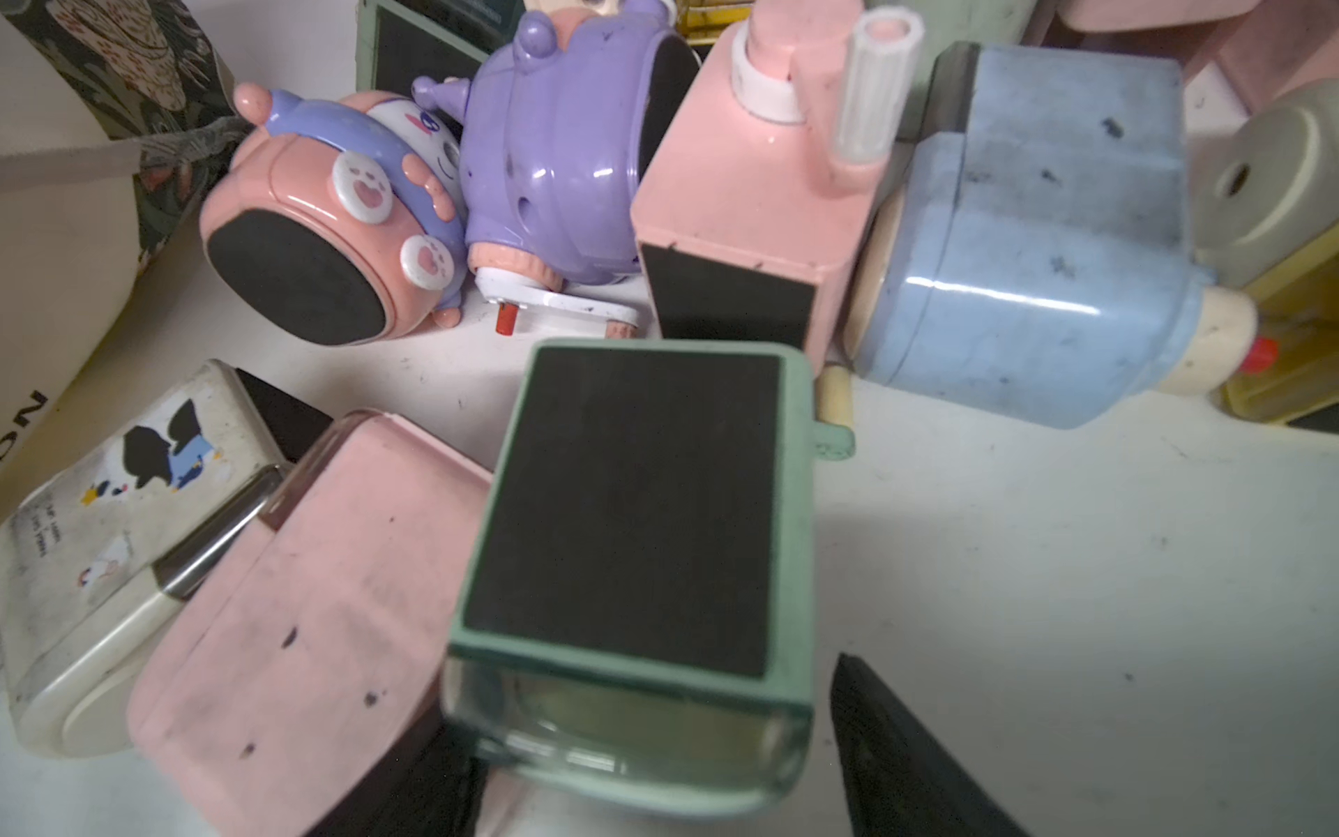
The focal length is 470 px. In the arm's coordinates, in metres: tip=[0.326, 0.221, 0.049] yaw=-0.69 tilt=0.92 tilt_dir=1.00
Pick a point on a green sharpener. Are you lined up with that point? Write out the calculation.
Green sharpener: at (637, 521)
Where the gripper would land if lowered straight down: (668, 681)
Gap right in the picture ≈ 0.001 m
Gap up in the picture ≈ 0.020 m
Picture right, in the arm's axes = (cos(yaw), sin(yaw)) = (cos(-0.69), sin(-0.69)) = (0.771, -0.637)
Picture up, in the arm's axes = (-sin(yaw), cos(yaw)) = (0.637, 0.771)
Move = gap right * picture right + gap up * picture up = 0.001 * (0.771, -0.637) + 0.020 * (0.637, 0.771) = (0.014, 0.015) m
New position = tip + move = (0.326, 0.221) + (0.014, 0.015) = (0.340, 0.236) m
Distance to move = sqrt(0.014^2 + 0.015^2) = 0.021 m
Lined up (within 0.02 m)? 0.021 >= 0.02, so no
